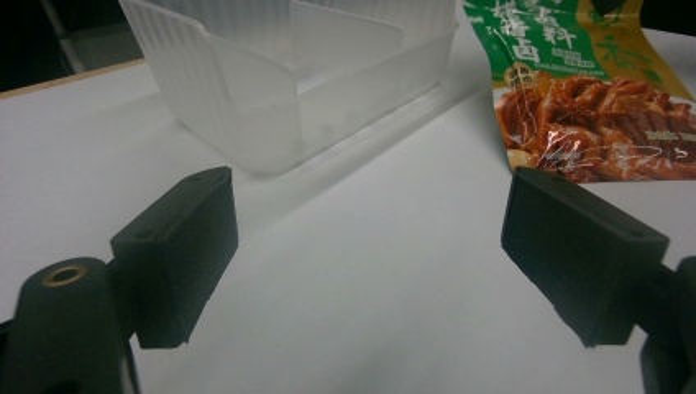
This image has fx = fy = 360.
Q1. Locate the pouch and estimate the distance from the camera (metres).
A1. (590, 105), 0.262 meters

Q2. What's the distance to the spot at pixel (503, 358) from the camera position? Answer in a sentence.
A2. The spot at pixel (503, 358) sits about 0.143 meters away.

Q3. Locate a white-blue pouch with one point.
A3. I can't see the white-blue pouch here.

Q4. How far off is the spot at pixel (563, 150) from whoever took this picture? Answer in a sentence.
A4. I'd say 0.239 meters.

